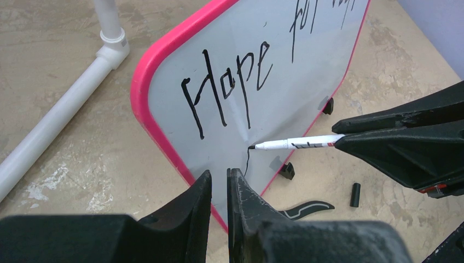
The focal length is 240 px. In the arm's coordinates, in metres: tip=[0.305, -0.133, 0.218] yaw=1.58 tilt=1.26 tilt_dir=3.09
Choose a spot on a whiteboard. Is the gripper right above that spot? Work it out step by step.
Whiteboard: pixel (239, 76)
Where the gripper would land: (199, 207)
Offset right in the image ≈ 0.006 m
Offset up in the image ≈ 0.055 m
Image right, in the arm's axes = (cos(yaw), sin(yaw)) = (cos(1.58), sin(1.58)) = (-0.009, 1.000)
Image up, in the arm's axes = (-sin(yaw), cos(yaw)) = (-1.000, -0.009)
Move = offset right × image right + offset up × image up = 0.006 × (-0.009, 1.000) + 0.055 × (-1.000, -0.009) = (-0.055, 0.006) m
Goal = tip + move = (0.305, -0.133) + (-0.055, 0.006) = (0.250, -0.127) m
Length of the move = √((-0.055)² + 0.006²) = 0.055 m
Lined up (within 0.02 m)? 0.055 ≥ 0.02, so no
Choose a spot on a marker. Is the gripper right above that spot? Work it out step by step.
Marker: pixel (314, 142)
Where the gripper would land: (199, 207)
Offset right in the image ≈ 0.081 m
Offset up in the image ≈ 0.036 m
Image right, in the arm's axes = (cos(yaw), sin(yaw)) = (cos(1.58), sin(1.58)) = (-0.009, 1.000)
Image up, in the arm's axes = (-sin(yaw), cos(yaw)) = (-1.000, -0.009)
Move = offset right × image right + offset up × image up = 0.081 × (-0.009, 1.000) + 0.036 × (-1.000, -0.009) = (-0.037, 0.081) m
Goal = tip + move = (0.305, -0.133) + (-0.037, 0.081) = (0.268, -0.052) m
Length of the move = √((-0.037)² + 0.081²) = 0.089 m
Lined up (within 0.02 m)? 0.089 ≥ 0.02, so no
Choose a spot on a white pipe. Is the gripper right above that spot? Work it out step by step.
White pipe: pixel (111, 54)
Where the gripper would land: (199, 207)
Offset right in the image ≈ -0.147 m
Offset up in the image ≈ 0.210 m
Image right, in the arm's axes = (cos(yaw), sin(yaw)) = (cos(1.58), sin(1.58)) = (-0.009, 1.000)
Image up, in the arm's axes = (-sin(yaw), cos(yaw)) = (-1.000, -0.009)
Move = offset right × image right + offset up × image up = -0.147 × (-0.009, 1.000) + 0.210 × (-1.000, -0.009) = (-0.209, -0.149) m
Goal = tip + move = (0.305, -0.133) + (-0.209, -0.149) = (0.096, -0.282) m
Length of the move = √((-0.209)² + (-0.149)²) = 0.257 m
Lined up (within 0.02 m)? 0.257 ≥ 0.02, so no
